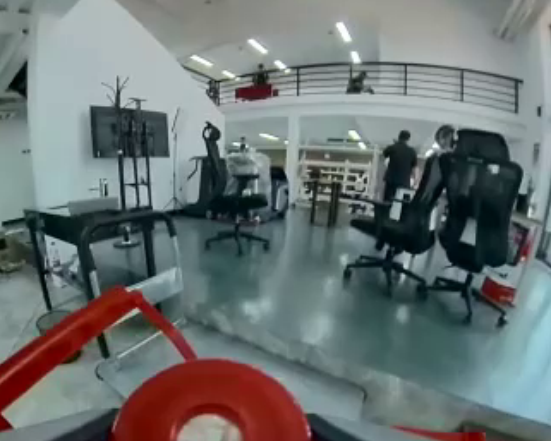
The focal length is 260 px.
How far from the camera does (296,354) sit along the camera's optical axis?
1141 mm

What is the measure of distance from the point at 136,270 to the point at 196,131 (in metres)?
3.474

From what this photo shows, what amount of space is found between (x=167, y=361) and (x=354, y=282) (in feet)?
4.894

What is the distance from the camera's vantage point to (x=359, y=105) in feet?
20.156

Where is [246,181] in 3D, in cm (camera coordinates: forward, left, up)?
(239.4, 25.6, 36.1)

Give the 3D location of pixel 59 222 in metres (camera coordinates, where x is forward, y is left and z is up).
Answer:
(1.087, 1.119, 0.049)

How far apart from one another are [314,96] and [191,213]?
14.120 feet

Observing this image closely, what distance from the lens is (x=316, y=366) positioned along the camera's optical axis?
1100 mm

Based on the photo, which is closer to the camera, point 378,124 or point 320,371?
point 320,371

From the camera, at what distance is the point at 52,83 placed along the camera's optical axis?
5.867 ft

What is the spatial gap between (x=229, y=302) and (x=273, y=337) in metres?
0.386

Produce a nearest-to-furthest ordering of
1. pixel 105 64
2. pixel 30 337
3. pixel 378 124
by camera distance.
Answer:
pixel 30 337, pixel 105 64, pixel 378 124

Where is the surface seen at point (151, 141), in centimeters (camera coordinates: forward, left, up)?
(354.1, 172.7, 121.9)

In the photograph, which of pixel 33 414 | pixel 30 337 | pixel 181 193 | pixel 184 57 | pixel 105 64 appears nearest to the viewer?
pixel 33 414

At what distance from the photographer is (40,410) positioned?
0.671 m

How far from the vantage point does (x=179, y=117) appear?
13.896 feet

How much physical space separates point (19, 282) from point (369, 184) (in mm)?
7339

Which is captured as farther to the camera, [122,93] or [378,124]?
[378,124]

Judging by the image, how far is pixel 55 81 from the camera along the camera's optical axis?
1.815 meters

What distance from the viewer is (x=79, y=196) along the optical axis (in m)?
2.777

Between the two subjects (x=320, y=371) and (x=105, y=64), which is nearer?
(x=320, y=371)

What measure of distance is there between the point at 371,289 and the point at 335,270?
41.0cm

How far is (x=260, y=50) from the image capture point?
729.5cm
